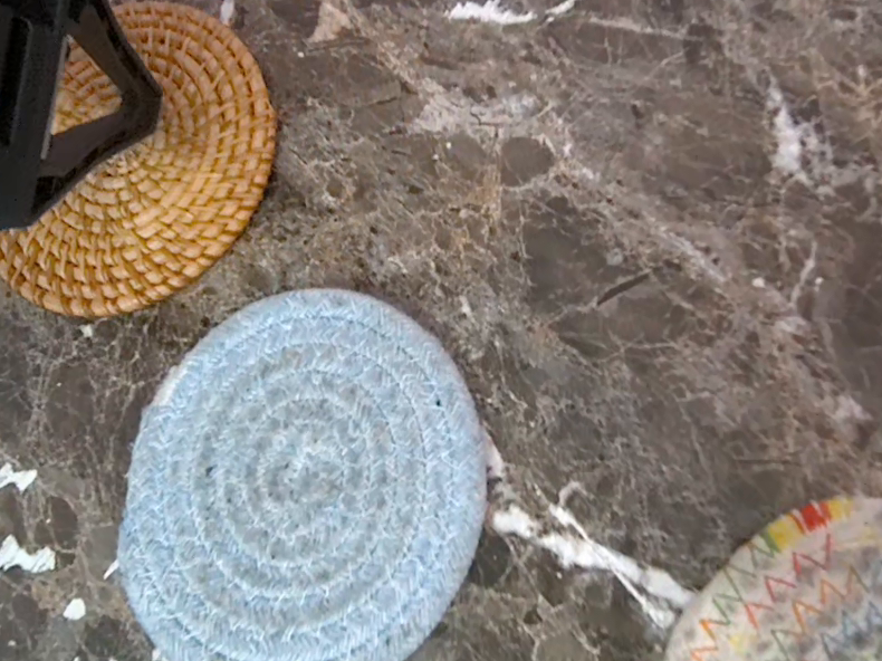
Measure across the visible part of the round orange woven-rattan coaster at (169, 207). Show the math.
Real span ≈ 10.2 cm
Opposite edges: (67, 315), (231, 31)
Span in the image = sqrt((231 - 67)^2 + (315 - 31)^2) = 328 px
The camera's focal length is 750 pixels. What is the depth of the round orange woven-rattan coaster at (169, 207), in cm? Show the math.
Depth = focal length * real span / span in the image = 750 * 10.2 / 328 = 23.3 cm
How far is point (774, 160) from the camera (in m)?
0.224
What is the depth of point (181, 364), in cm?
22.7
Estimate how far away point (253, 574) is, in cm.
20.7
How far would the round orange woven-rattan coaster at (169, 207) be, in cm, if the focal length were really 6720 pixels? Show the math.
Depth = focal length * real span / span in the image = 6720 * 10.2 / 328 = 209.0 cm
